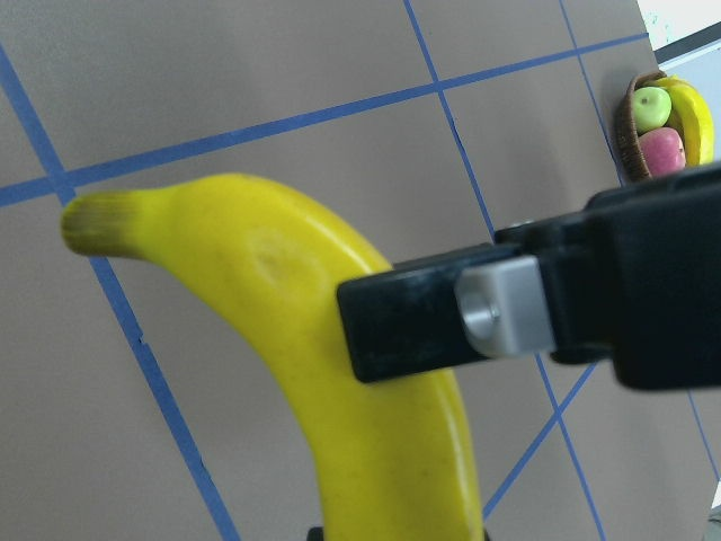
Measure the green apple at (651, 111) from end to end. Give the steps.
Real size ≈ 6.7 cm
Edges: (651, 87), (651, 129)
Size in the image = 129 − 87 = 42 px
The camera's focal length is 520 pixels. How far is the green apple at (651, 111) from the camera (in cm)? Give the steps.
Depth = focal length × real size ÷ size in the image = 520 × 6.7 ÷ 42 = 83.0 cm
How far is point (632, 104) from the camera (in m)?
0.85
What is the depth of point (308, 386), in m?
0.12
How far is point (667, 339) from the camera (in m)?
0.07
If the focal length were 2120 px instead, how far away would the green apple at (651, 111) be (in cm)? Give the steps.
Depth = focal length × real size ÷ size in the image = 2120 × 6.7 ÷ 42 = 338.2 cm
